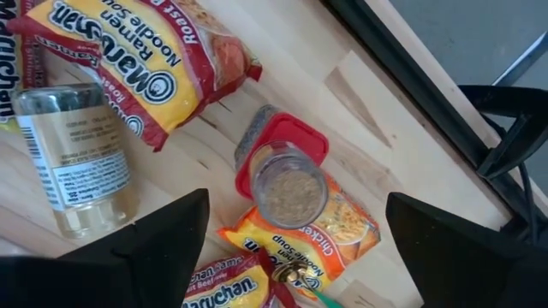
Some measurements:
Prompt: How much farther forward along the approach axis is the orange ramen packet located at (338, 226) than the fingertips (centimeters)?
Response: 13.7 cm

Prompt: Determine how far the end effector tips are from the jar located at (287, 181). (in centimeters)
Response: 3.1 cm

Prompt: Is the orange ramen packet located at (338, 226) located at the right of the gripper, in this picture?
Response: yes

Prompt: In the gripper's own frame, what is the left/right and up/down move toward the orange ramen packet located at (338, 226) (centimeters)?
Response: right: 5.3 cm / down: 10.7 cm

